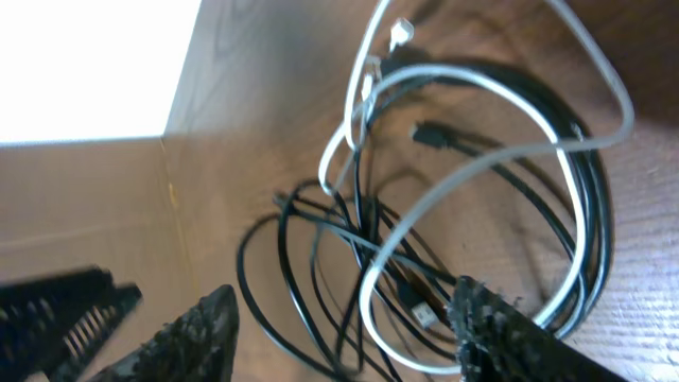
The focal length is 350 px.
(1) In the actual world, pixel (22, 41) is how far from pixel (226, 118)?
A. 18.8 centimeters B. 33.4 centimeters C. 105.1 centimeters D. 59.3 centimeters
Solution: B
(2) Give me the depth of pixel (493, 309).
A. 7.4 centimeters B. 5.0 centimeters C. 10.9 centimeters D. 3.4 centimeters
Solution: A
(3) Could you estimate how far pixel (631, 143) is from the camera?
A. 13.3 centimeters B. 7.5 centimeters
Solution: A
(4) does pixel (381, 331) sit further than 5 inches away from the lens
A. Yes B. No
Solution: A
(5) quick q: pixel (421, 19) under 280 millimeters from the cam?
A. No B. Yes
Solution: B
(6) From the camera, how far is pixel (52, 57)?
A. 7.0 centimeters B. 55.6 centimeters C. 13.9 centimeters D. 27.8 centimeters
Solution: B
